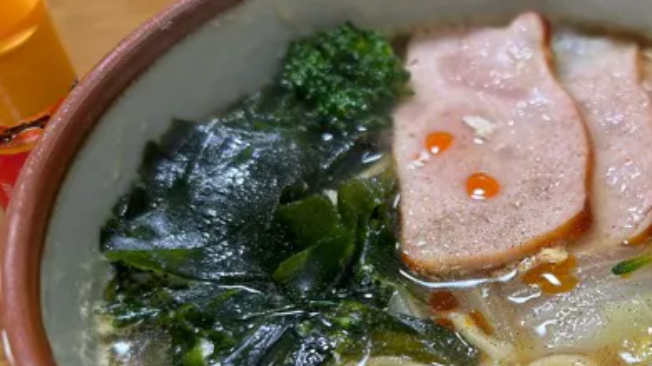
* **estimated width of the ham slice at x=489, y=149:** 4.9 cm
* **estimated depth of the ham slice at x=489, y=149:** 30.5 cm
